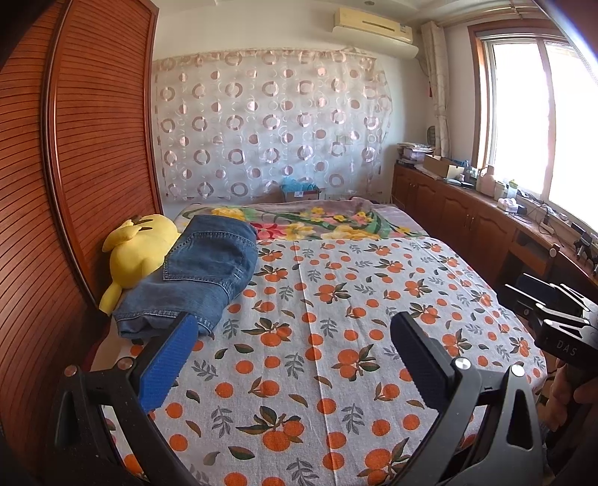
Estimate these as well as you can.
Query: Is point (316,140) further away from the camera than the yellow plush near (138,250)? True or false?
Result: True
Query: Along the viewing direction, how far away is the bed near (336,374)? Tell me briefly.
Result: The distance between the lens and the bed near (336,374) is 234 millimeters.
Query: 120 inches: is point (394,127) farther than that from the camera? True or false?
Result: False
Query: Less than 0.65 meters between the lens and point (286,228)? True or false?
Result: False
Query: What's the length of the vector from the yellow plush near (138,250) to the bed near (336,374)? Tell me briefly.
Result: The estimated distance from the bed near (336,374) to the yellow plush near (138,250) is 657 millimeters.
